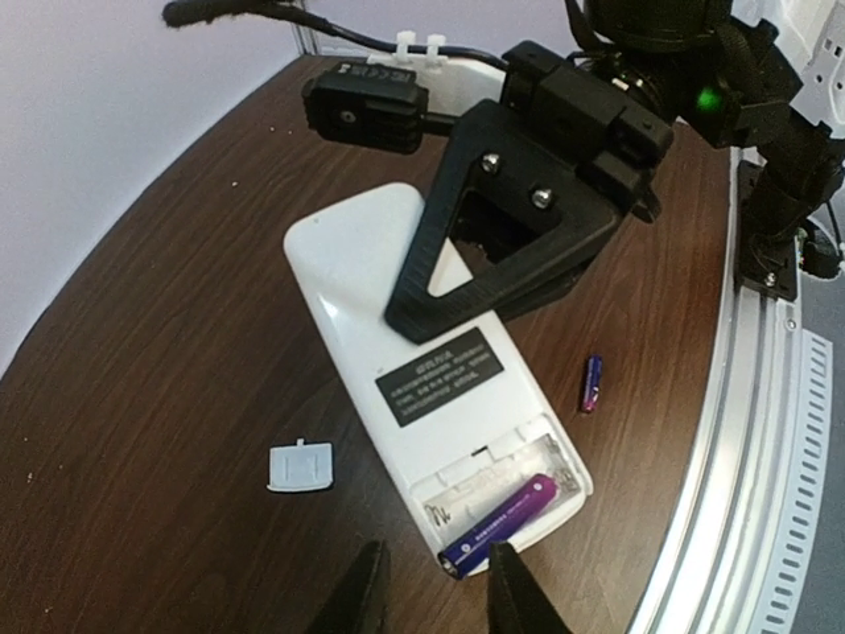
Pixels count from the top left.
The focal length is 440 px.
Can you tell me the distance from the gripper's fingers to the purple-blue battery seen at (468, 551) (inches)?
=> 1.1
